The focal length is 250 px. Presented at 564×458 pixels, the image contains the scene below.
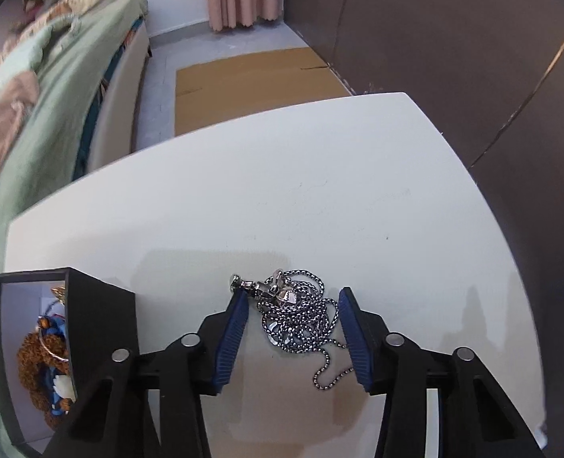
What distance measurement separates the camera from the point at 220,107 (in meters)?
0.816

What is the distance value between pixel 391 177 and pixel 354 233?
0.175 feet

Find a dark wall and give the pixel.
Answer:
(472,56)

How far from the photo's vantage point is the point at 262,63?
3.104 ft

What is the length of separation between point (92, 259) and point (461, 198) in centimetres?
27.2

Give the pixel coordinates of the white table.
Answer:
(292, 200)

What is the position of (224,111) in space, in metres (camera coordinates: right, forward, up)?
(-0.212, 0.806, 0.426)

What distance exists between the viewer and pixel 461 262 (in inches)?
5.25

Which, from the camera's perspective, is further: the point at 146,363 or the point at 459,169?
the point at 459,169

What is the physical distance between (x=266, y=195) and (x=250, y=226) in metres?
0.022

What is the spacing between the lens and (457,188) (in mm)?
155

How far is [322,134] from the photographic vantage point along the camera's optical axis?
0.172 metres

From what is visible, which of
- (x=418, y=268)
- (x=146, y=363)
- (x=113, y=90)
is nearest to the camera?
(x=146, y=363)

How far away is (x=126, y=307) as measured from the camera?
114mm

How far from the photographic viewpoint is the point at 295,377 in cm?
11.2

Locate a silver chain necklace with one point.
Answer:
(297, 315)

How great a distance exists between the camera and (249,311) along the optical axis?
12.6 centimetres

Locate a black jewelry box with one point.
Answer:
(72, 335)

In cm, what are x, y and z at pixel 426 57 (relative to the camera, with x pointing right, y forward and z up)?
(37.3, 44.7, 45.7)

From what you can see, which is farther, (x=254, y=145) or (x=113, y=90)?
(x=113, y=90)

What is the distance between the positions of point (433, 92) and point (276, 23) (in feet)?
4.185
